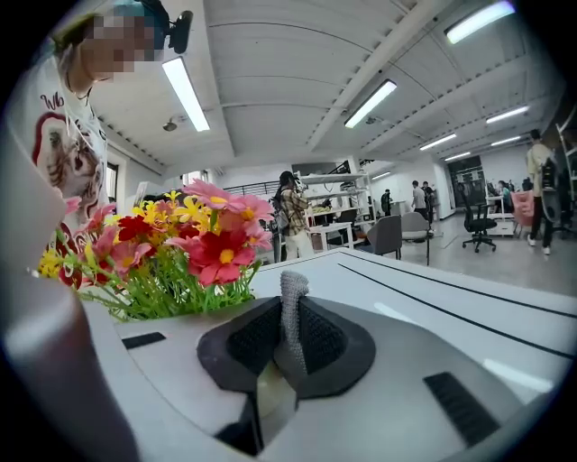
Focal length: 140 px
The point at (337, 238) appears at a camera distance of 254.4 centimeters.
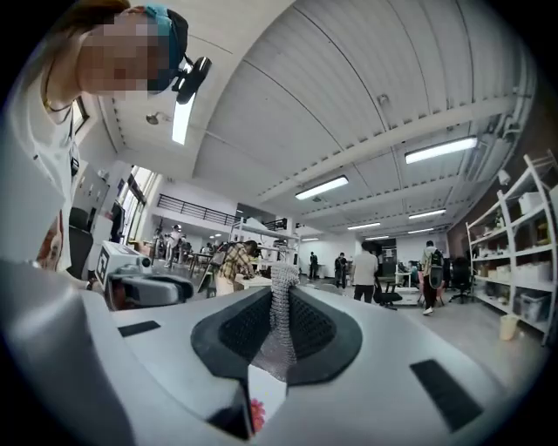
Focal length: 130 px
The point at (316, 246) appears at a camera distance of 526.7 centimeters.
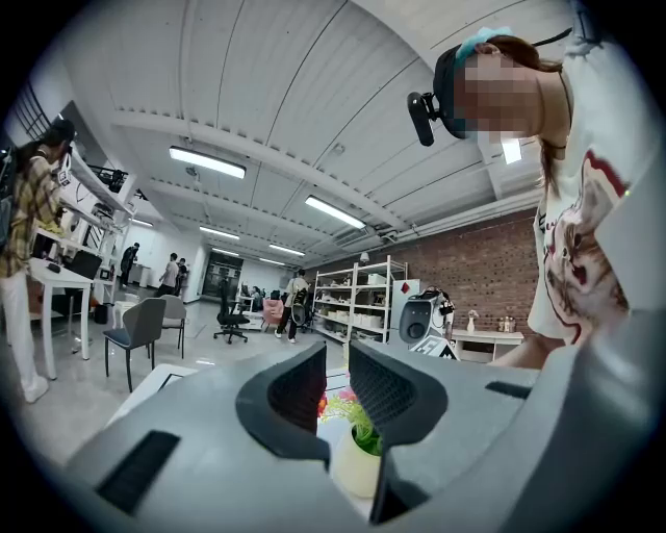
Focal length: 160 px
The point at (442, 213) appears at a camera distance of 278.4 centimeters.
